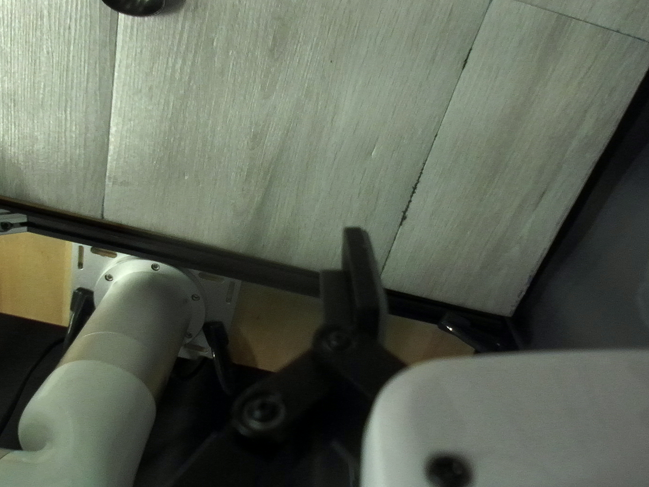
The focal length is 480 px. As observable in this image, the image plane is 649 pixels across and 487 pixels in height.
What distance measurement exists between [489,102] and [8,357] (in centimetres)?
87.4

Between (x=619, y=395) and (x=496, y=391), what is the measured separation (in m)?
0.019

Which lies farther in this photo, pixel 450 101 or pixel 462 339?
pixel 462 339

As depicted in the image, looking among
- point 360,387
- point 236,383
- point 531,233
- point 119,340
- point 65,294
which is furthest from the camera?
point 236,383

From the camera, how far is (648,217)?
507 millimetres

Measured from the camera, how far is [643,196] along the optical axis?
0.515 metres

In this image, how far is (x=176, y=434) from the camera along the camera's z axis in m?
0.595

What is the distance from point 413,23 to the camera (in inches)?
16.59

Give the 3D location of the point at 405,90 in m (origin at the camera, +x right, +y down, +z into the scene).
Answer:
(0.074, -0.140, 0.448)

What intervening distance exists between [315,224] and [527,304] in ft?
0.851

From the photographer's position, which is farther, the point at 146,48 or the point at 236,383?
the point at 236,383

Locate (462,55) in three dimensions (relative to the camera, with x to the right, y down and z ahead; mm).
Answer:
(122, -167, 435)

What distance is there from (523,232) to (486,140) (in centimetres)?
11.3

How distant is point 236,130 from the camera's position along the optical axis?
0.464 metres

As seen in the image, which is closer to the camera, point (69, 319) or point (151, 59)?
point (151, 59)

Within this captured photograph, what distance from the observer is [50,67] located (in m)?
0.435

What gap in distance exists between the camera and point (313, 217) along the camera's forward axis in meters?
0.509

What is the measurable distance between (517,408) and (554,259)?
506mm

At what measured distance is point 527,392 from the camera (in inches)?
3.10

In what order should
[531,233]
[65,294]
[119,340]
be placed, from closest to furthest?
[119,340] → [531,233] → [65,294]

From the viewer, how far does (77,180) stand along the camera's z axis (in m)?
0.487

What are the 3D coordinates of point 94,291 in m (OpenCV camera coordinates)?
(-0.260, 0.054, 0.543)

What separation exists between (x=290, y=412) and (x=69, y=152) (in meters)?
0.466
